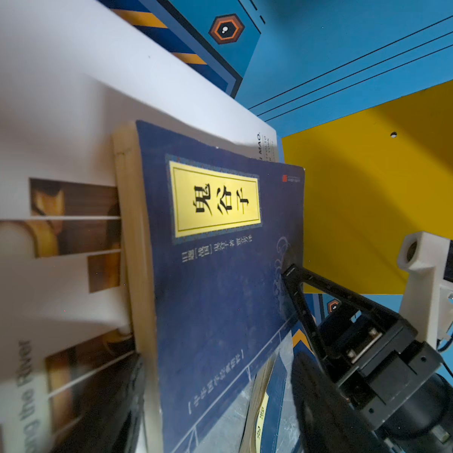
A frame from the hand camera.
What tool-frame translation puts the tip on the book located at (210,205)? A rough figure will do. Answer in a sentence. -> Travel 0 cm left, 4 cm up and 6 cm forward.
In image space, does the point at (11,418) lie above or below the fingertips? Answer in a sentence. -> In the 2D image, the point at (11,418) is below the fingertips.
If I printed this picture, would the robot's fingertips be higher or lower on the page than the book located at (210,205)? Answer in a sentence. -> The robot's fingertips are lower in the picture.
